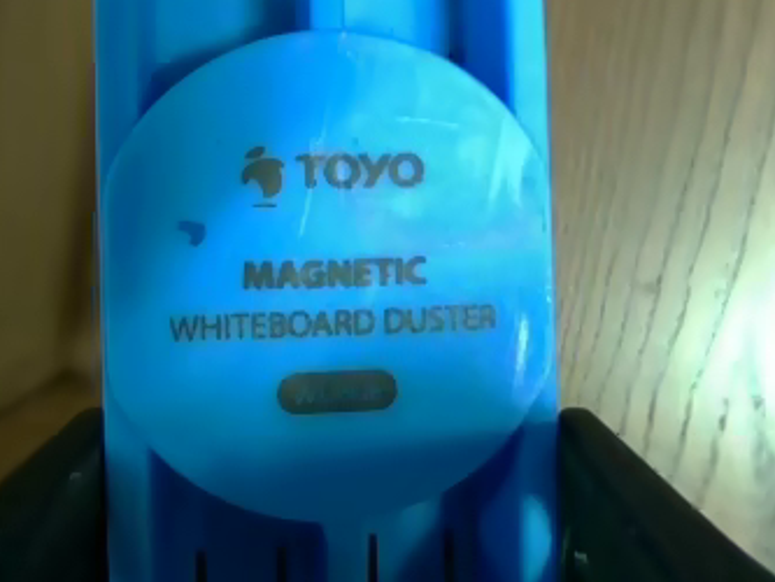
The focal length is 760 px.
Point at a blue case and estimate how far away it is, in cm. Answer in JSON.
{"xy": [331, 343], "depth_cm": 7.9}
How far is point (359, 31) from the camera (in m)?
0.09
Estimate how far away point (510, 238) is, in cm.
8.1
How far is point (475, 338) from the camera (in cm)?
8.0
